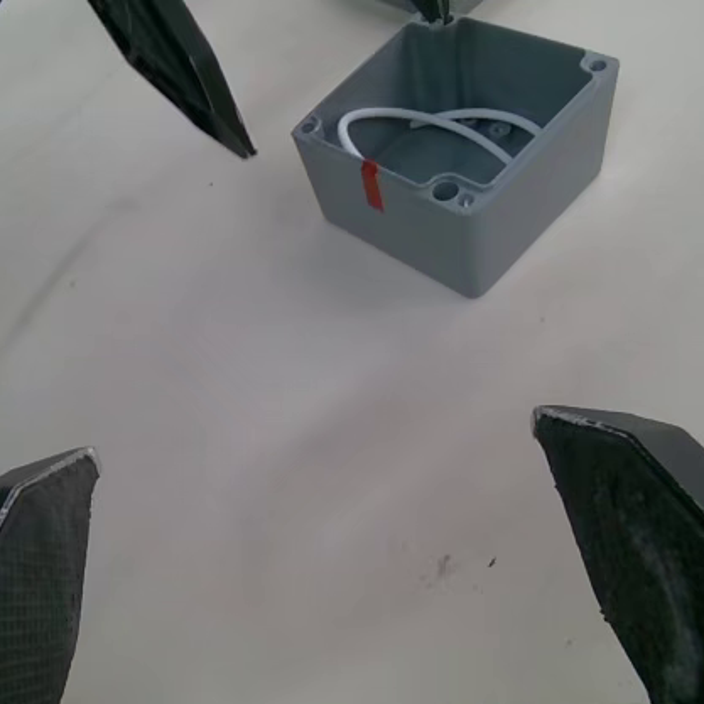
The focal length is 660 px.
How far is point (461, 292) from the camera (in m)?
0.213
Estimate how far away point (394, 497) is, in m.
0.188
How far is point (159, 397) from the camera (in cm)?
22.8
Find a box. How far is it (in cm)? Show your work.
Location: (454, 157)
Edges: (377, 50), (554, 219)
Apparent size = √((554 - 377)² + (219 - 50)²) = 245 px
Real size ≈ 8.3 cm
Distance = focal length × real size / apparent size = 660 × 8.3 / 245 = 22.4 cm
